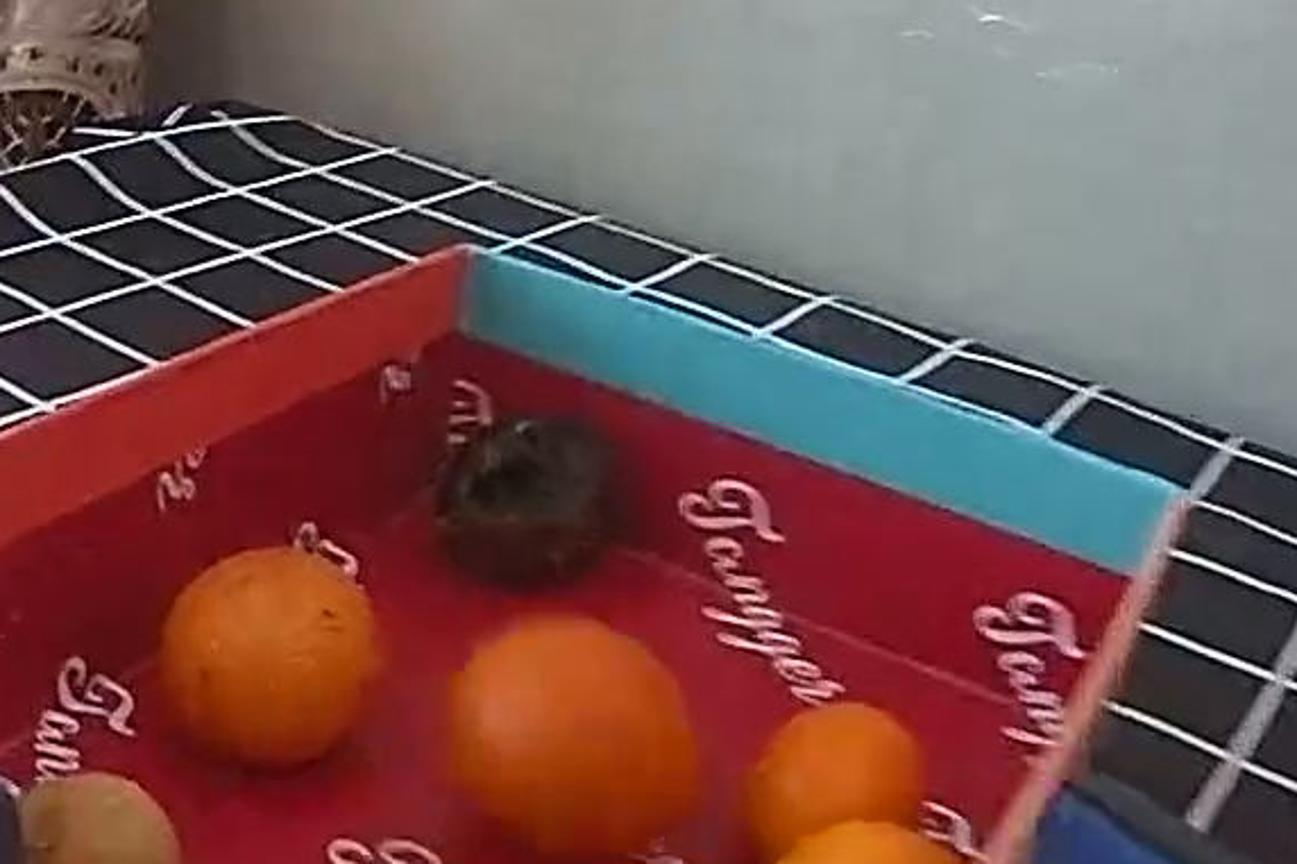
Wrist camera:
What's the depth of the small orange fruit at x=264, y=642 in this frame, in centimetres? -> 27.5 centimetres
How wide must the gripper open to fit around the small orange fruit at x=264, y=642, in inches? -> 1.4 inches
